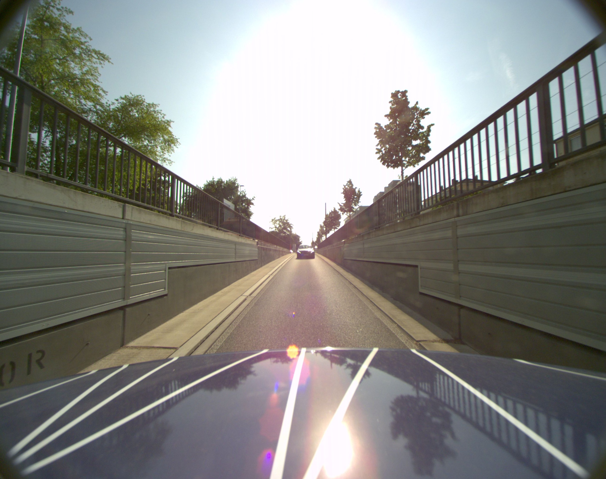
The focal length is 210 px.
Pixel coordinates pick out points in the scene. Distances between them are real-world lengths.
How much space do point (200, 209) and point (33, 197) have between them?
3.68 m

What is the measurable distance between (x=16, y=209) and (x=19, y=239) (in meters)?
0.29

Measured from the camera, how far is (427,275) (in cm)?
373

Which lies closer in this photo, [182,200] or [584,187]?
[584,187]

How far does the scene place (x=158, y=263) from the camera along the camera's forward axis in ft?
12.8

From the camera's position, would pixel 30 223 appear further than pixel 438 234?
No

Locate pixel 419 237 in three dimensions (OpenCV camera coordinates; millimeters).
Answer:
(2249, -88, 4153)

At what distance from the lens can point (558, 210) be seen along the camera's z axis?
1872mm

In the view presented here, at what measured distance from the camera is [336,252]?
14803mm

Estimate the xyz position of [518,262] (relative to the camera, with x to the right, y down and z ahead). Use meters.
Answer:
(2.17, 0.21, 2.15)

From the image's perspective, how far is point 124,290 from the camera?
3.15 metres

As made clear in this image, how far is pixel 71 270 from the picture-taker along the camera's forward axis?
2437 mm

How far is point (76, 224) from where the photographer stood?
2.55 m

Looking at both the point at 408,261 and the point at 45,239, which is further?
the point at 408,261

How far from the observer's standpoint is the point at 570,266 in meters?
1.75

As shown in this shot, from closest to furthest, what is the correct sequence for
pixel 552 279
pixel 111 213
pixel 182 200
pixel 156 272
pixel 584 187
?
pixel 584 187 → pixel 552 279 → pixel 111 213 → pixel 156 272 → pixel 182 200

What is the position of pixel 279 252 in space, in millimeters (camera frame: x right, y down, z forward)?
(-2525, 1119, 21575)

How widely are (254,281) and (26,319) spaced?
23.2 ft

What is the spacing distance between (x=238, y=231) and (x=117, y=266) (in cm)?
626

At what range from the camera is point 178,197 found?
16.1 feet

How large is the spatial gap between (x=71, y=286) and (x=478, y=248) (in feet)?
15.9

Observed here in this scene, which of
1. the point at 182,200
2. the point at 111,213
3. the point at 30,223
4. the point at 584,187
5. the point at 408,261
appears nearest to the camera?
the point at 584,187

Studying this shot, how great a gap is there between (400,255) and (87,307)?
5330 millimetres
